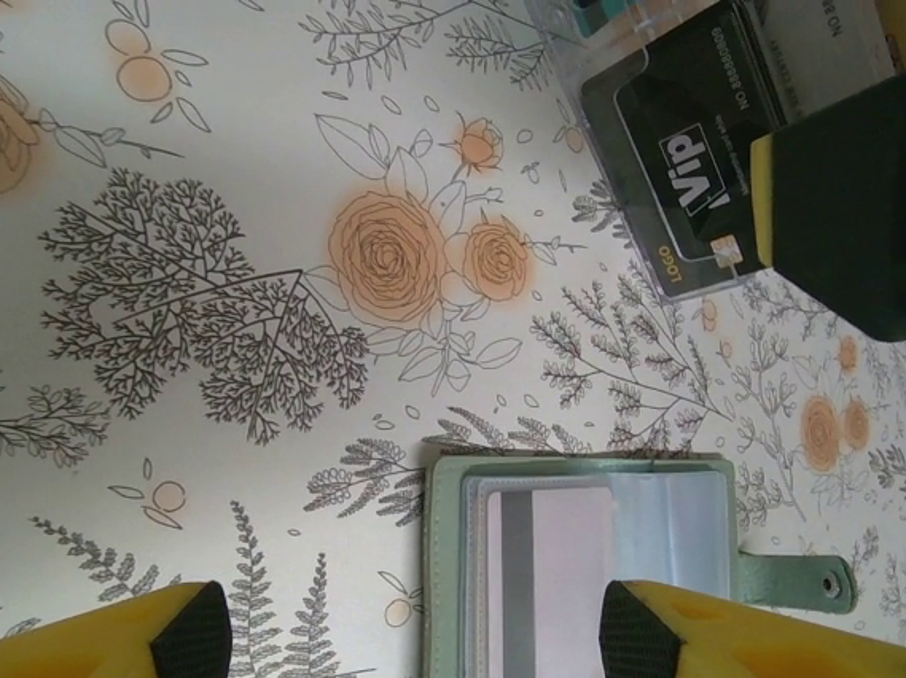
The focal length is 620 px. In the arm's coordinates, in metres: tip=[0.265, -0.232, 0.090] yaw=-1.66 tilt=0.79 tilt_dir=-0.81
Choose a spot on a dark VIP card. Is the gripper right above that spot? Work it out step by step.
Dark VIP card: pixel (679, 110)
Spot straight below the gripper: (251, 548)
Offset right in the picture: about 0.137 m
Offset up in the picture: about 0.140 m
Picture right, in the arm's axes = (cos(yaw), sin(yaw)) = (cos(-1.66), sin(-1.66)) = (-0.089, -0.996)
Picture up, in the arm's axes = (-sin(yaw), cos(yaw)) = (0.996, -0.089)
Move = offset right * picture right + offset up * picture up = 0.137 * (-0.089, -0.996) + 0.140 * (0.996, -0.089) = (0.127, -0.149) m
Target = tip + move = (0.265, -0.232) + (0.127, -0.149) = (0.392, -0.381) m
Distance to move = sqrt(0.127^2 + (-0.149)^2) = 0.196 m
Lined up (within 0.02 m)? 0.196 >= 0.02, so no
